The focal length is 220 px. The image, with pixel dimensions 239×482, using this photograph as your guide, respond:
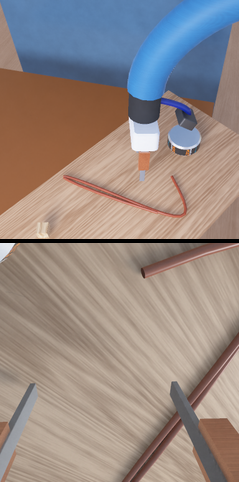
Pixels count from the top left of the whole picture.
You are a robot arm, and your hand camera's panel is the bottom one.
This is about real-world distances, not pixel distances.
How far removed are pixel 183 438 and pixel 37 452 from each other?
149 millimetres

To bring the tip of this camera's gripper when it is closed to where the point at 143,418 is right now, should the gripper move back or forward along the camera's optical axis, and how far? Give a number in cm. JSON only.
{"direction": "forward", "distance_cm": 5.0}

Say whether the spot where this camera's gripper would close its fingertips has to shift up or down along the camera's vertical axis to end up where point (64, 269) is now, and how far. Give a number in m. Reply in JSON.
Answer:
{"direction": "up", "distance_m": 0.073}

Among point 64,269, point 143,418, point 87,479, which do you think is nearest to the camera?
point 64,269

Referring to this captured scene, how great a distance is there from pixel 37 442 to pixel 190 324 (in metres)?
0.160

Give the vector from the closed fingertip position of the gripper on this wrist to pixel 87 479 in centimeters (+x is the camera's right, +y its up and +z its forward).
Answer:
(-2.3, -10.6, 7.7)

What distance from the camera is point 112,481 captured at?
25.1 cm

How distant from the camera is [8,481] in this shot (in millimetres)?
207

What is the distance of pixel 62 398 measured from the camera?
0.573 feet

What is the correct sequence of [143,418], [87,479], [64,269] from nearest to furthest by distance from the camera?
1. [64,269]
2. [143,418]
3. [87,479]

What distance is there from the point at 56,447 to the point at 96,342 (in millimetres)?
110

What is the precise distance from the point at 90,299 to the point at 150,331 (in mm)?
50

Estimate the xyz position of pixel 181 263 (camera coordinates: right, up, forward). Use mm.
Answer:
(38, 61, 139)

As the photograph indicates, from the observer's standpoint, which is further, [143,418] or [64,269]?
[143,418]

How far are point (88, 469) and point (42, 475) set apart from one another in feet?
0.149

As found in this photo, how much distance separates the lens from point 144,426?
217 mm

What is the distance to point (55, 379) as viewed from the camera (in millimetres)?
164

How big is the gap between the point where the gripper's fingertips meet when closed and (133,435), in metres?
0.083

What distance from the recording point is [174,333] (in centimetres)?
17.2

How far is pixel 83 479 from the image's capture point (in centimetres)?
23.5

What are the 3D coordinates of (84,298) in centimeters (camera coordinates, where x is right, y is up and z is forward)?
(-2.2, 4.0, 14.0)

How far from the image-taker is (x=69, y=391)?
0.569 ft

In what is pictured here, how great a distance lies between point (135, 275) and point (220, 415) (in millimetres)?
174

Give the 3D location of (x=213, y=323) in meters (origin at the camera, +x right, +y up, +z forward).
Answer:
(0.072, 0.030, 0.177)

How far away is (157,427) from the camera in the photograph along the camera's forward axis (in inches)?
8.79
